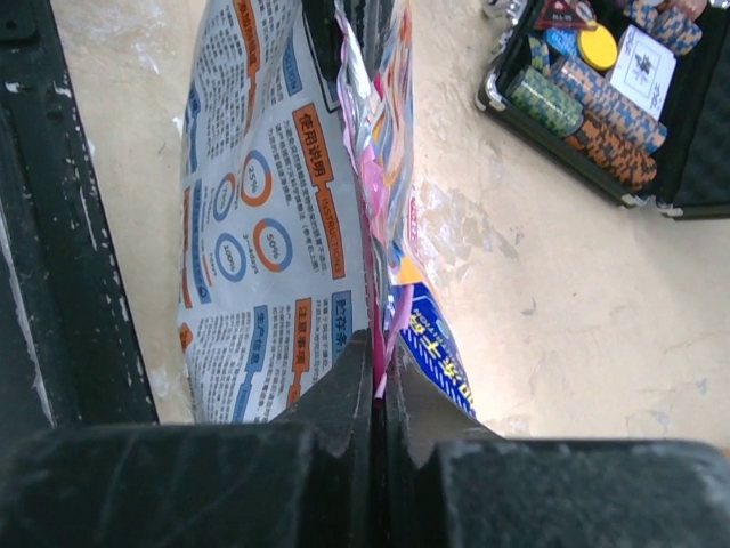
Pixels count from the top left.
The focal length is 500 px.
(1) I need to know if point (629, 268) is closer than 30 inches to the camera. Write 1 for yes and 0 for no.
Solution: 1
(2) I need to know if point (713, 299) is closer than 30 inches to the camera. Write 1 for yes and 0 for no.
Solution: 1
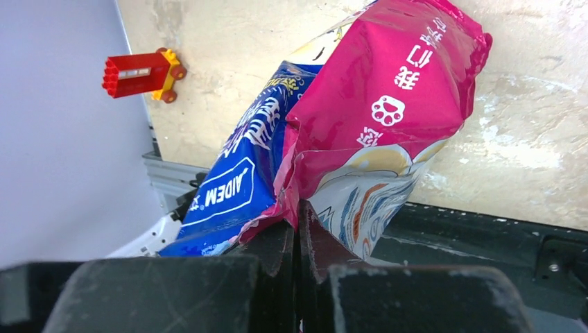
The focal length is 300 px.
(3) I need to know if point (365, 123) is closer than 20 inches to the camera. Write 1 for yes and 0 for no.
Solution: 1
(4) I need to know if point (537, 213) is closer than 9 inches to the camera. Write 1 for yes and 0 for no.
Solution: 0
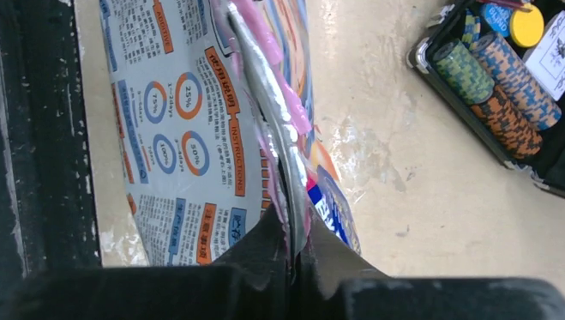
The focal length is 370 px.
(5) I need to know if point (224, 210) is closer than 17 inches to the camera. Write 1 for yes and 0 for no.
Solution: 1
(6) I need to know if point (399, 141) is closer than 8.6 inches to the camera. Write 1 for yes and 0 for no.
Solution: 0
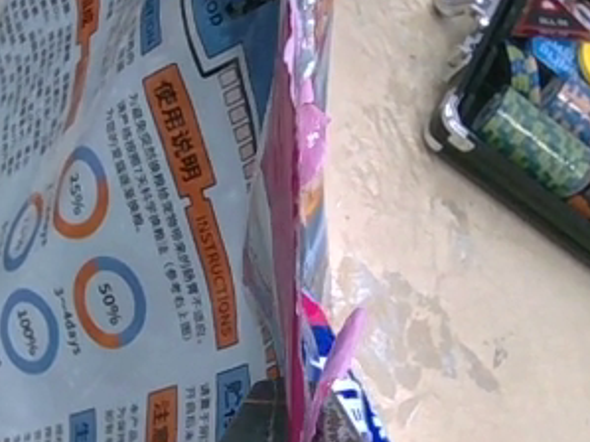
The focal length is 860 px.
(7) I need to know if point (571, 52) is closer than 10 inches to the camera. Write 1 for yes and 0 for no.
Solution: 0
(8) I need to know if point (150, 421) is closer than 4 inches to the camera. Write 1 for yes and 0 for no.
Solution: 0
